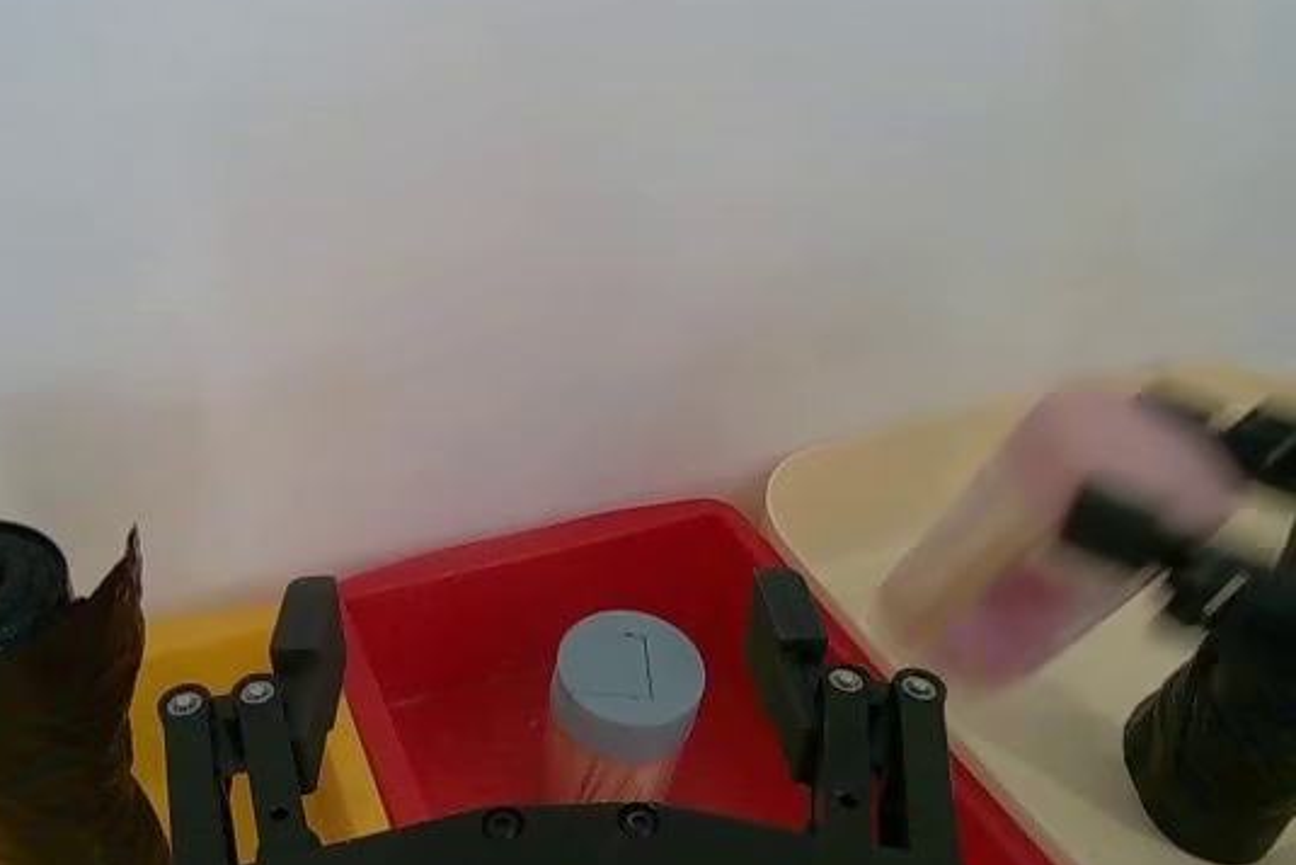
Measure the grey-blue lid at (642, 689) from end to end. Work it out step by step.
True size ≈ 4.8 cm
Opposite edges: (555, 667), (698, 703)
Size in the image = √((698 - 555)² + (703 - 667)²) = 147 px
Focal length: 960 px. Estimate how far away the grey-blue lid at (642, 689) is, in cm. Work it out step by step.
Distance = focal length × true size / size in the image = 960 × 4.8 / 147 = 31.3 cm
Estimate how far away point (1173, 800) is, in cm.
36.6
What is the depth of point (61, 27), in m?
0.234
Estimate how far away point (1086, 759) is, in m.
0.402
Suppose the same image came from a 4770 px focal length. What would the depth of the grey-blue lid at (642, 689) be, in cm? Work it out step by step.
Distance = focal length × true size / size in the image = 4770 × 4.8 / 147 = 155.8 cm
